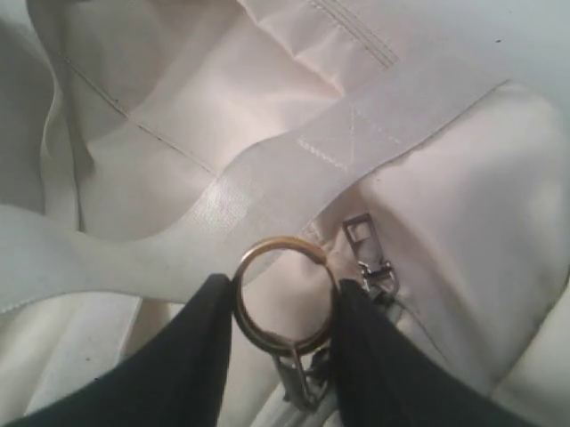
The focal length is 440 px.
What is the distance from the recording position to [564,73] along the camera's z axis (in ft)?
0.88

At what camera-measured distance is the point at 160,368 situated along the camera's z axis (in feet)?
0.24

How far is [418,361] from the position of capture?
0.251ft

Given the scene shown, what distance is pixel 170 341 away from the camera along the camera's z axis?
81 millimetres

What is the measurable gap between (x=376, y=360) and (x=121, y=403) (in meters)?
0.04

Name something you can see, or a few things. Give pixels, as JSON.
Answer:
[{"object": "metal ring", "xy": [283, 243]}, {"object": "zipper slider", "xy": [298, 378]}]

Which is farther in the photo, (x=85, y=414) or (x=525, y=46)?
(x=525, y=46)

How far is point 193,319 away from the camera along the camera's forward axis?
89 mm

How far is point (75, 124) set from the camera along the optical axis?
26.7cm

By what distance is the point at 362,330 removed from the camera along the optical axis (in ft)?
0.29

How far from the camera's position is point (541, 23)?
0.27 m

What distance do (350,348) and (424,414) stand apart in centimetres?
2.2

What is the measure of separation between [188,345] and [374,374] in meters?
0.03

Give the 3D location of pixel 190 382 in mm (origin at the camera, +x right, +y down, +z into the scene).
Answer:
(-15, 31, 73)

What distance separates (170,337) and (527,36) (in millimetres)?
288

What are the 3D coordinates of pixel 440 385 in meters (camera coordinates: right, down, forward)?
(0.025, 0.031, 0.072)
